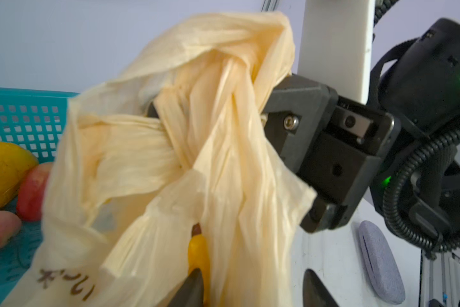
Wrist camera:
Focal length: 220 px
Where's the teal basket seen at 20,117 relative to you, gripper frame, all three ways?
left 12.5 inches / up 0.2 inches / forward 9.1 inches
